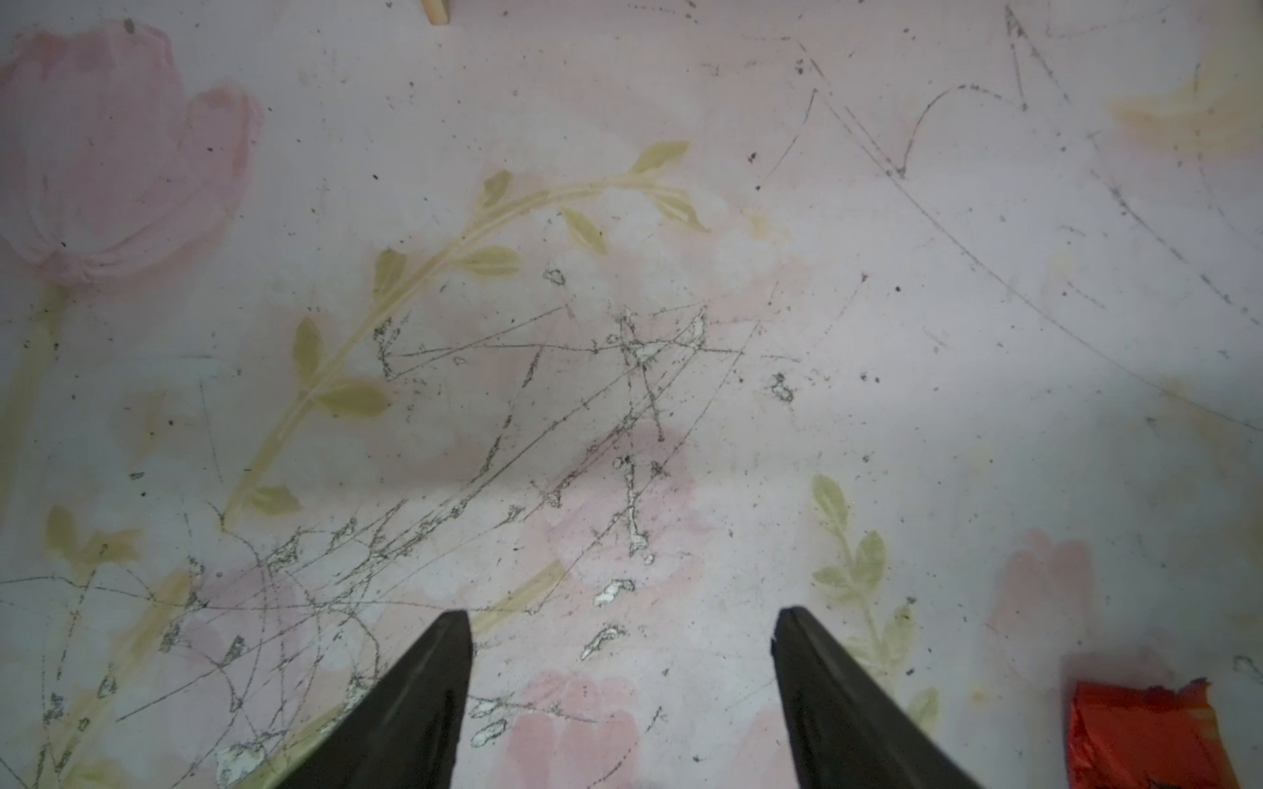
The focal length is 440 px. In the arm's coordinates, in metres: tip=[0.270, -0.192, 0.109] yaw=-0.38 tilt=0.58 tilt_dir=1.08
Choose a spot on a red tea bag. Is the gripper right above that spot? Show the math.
Red tea bag: pixel (1142, 738)
Spot straight below the gripper: (607, 536)
Error right in the image ≈ 0.216 m
Error up in the image ≈ -0.074 m
Image right, in the arm's axes = (cos(yaw), sin(yaw)) = (cos(-0.38), sin(-0.38)) = (0.929, -0.371)
Image up, in the arm's axes = (-sin(yaw), cos(yaw)) = (0.371, 0.929)
Move = error right * image right + error up * image up = 0.216 * (0.929, -0.371) + (-0.074) * (0.371, 0.929) = (0.173, -0.149) m
New position = tip + move = (0.270, -0.192) + (0.173, -0.149) = (0.443, -0.341) m
Length of the move = sqrt(0.173^2 + (-0.149)^2) = 0.228 m
Lined up (within 0.02 m)? 0.228 >= 0.02, so no
